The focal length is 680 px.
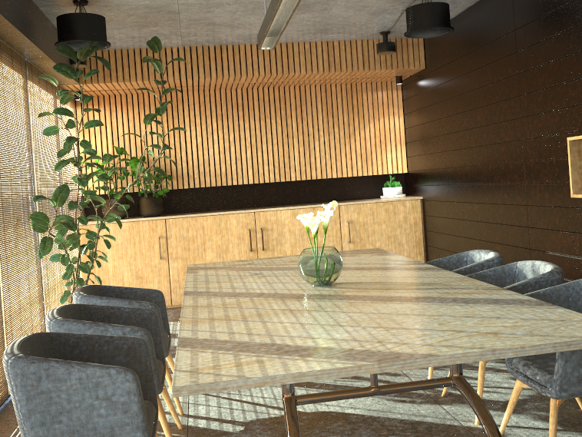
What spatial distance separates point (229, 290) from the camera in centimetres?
455

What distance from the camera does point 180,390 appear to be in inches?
95.7

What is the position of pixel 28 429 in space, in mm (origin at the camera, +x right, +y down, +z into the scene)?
(-1175, 944, 3124)

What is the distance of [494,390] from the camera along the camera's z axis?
16.4ft

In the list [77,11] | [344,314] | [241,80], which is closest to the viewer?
[344,314]

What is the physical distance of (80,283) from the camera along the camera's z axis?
24.0 feet

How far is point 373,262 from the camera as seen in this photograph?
216 inches

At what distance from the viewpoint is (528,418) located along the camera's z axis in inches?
173

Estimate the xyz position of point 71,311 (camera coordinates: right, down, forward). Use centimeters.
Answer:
(-141, 60, 444)

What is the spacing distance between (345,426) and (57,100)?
5899 millimetres

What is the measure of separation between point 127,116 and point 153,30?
2.30 metres

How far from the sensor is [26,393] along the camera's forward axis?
3.10m

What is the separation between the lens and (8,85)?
20.6 ft

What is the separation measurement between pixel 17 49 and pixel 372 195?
585 cm

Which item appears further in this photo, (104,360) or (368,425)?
(368,425)

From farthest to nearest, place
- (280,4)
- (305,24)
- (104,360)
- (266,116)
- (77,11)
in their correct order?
(266,116), (305,24), (77,11), (280,4), (104,360)

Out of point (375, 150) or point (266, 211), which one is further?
point (375, 150)

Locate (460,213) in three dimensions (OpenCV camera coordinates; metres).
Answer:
(2.14, -0.06, 8.55)

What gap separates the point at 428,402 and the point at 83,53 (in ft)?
14.6

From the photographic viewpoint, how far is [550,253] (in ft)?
21.0

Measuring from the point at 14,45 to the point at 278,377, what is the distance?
5089 millimetres

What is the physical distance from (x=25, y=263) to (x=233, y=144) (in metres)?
4.26

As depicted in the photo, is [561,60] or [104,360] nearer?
[104,360]
